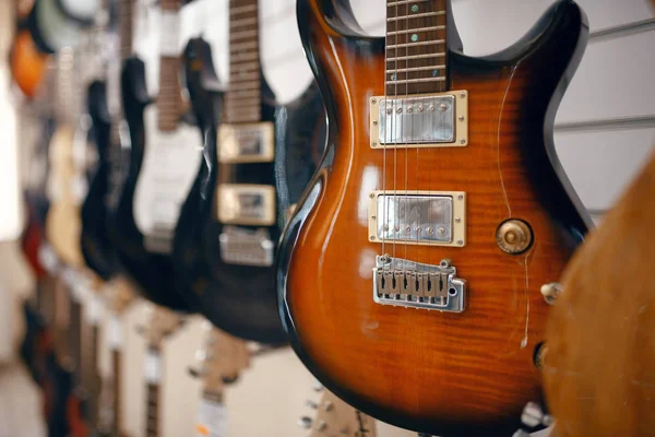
farther of the electric guitar body @ (122, 217) and the fret wire @ (415, 44)	electric guitar body
the fret wire @ (415, 44) maximum length (m)	0.058
the chrome pickup cover @ (419, 121) max extent (m)	0.094
greater camera distance (the wooden guitar body @ (204, 231), the guitar pickguard)	guitar pickguard
